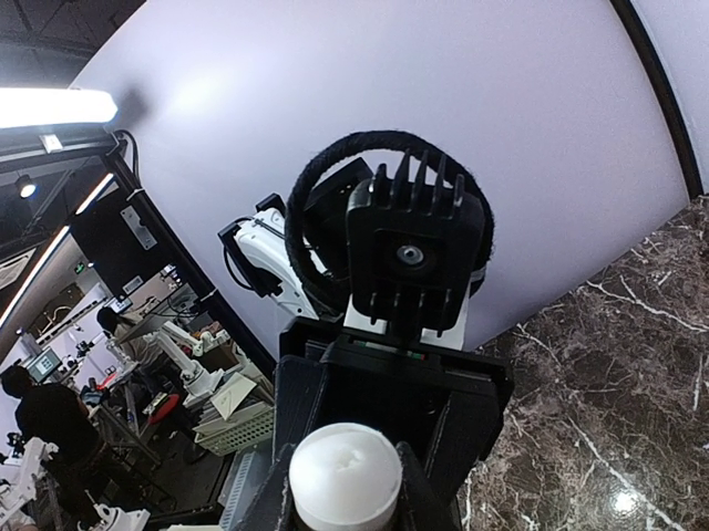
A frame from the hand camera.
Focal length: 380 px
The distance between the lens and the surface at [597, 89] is 22in.
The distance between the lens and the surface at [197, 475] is 92in.
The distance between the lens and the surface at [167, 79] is 24in.
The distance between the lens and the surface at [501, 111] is 23in.
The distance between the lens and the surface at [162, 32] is 22in.
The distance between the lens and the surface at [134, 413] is 118in.
